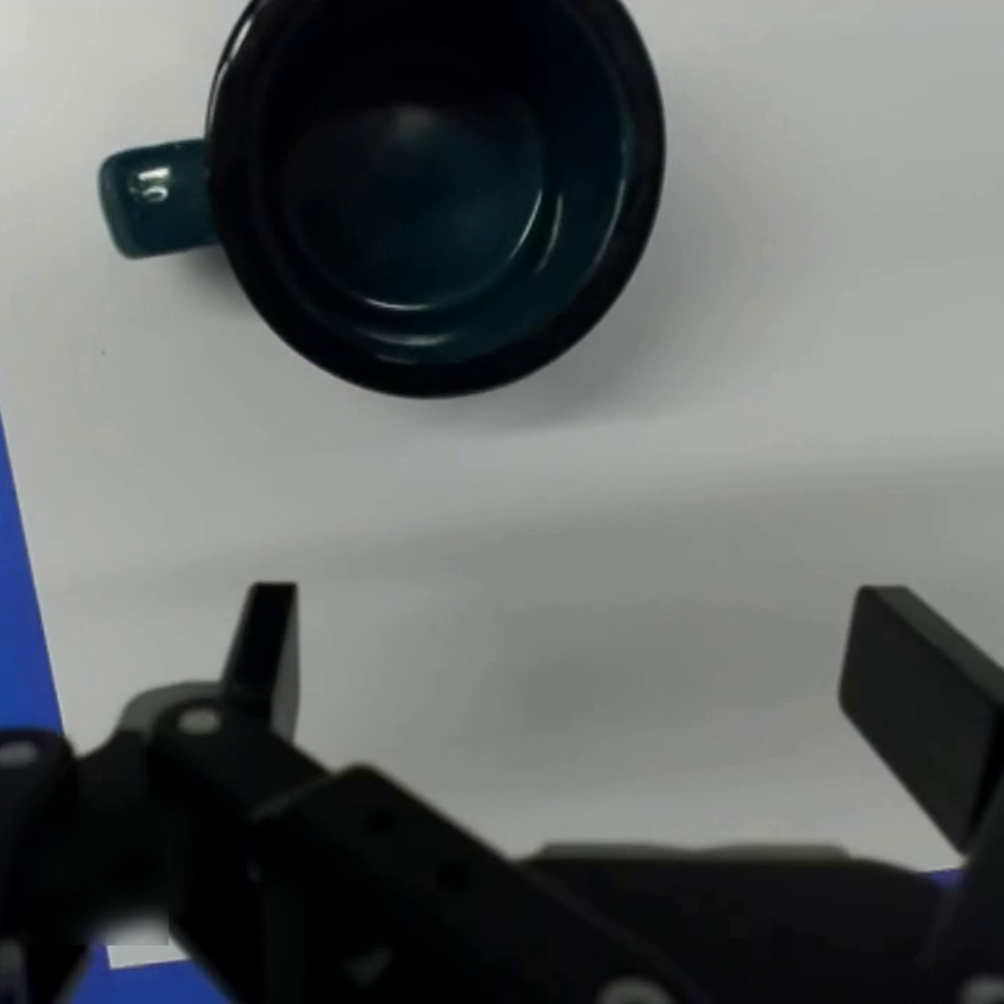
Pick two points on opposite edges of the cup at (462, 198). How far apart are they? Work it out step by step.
True span ~ 12.9 cm
Edge pixels: (101, 198), (658, 198)
Apparent span = 658 - 101 = 557 px
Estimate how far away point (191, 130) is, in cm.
30.3
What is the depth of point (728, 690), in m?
0.364
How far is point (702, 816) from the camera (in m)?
0.379
